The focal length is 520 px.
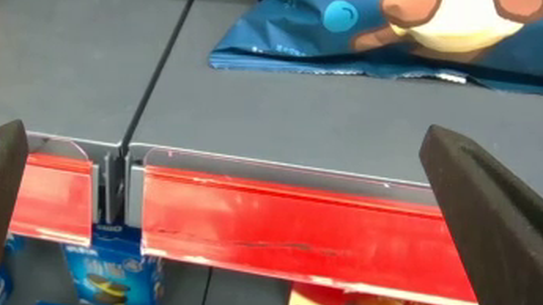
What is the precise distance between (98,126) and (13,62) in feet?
0.236

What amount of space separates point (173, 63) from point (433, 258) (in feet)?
0.472

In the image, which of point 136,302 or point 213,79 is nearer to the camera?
point 213,79

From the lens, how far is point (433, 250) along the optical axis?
0.206 metres

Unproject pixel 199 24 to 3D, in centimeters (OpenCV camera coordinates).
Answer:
(-4.0, -6.9, 27.6)

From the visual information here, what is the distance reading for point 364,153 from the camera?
212 mm

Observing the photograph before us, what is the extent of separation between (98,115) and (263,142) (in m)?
0.075

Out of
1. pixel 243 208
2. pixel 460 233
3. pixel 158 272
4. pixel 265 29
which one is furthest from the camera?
pixel 158 272

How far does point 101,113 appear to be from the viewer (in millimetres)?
222

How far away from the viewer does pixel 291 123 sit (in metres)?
0.222

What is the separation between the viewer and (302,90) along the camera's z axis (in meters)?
0.239

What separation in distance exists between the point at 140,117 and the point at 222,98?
3.8cm

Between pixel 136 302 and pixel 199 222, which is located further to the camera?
pixel 136 302

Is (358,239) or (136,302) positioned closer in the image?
(358,239)

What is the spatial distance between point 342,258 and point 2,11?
0.761 feet

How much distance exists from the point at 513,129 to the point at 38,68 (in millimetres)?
217

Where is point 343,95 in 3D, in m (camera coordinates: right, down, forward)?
(0.031, -0.026, 0.238)

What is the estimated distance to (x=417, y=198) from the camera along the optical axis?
20.3 centimetres

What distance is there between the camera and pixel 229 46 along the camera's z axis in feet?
0.813

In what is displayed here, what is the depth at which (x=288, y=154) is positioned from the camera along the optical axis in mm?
208

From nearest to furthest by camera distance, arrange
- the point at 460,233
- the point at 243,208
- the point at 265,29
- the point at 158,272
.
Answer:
the point at 460,233, the point at 243,208, the point at 265,29, the point at 158,272

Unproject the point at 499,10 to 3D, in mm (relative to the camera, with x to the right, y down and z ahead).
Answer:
(86, -54, 212)

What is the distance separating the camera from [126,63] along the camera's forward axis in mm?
248
